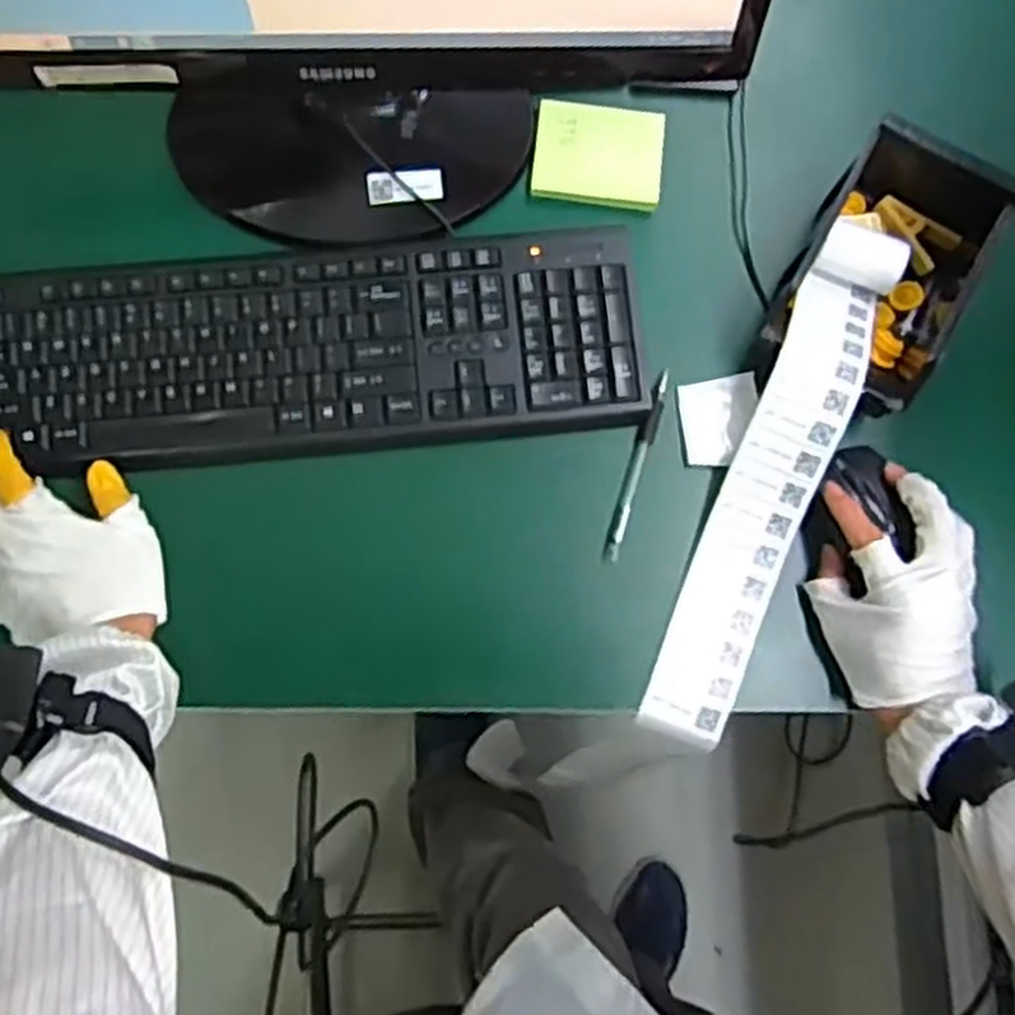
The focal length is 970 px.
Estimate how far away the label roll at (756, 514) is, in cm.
58.8
